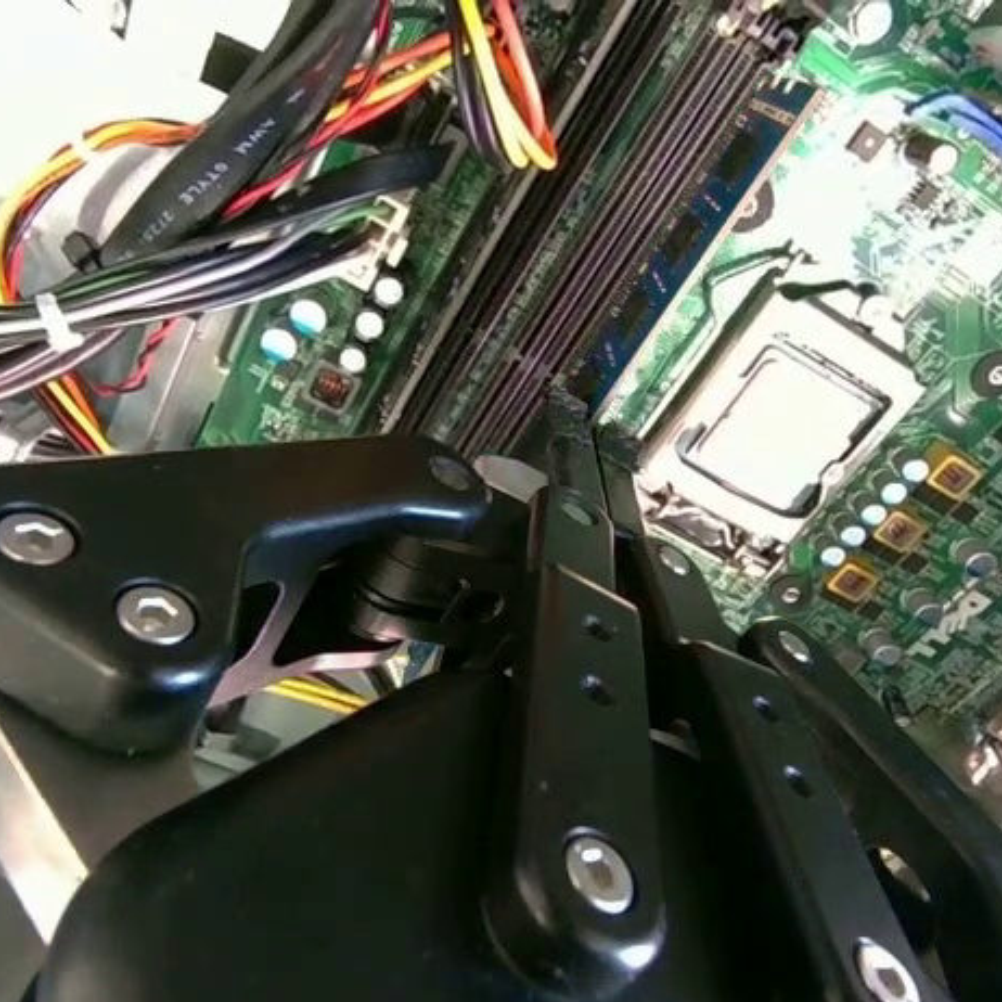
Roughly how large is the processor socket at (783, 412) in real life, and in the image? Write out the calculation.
Actual span ≈ 6.3 cm
Opposite edges: (689, 536), (851, 324)
Span in the image = sqrt((851 - 689)^2 + (536 - 324)^2) = 267 px
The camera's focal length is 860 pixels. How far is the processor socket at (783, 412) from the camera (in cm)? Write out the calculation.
Depth = focal length * actual span / span in the image = 860 * 6.3 / 267 = 20.3 cm
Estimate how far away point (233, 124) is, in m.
0.114
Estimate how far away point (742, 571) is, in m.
0.225
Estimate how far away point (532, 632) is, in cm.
8.9
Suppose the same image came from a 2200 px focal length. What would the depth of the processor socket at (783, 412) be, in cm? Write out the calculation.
Depth = focal length * actual span / span in the image = 2200 * 6.3 / 267 = 51.9 cm
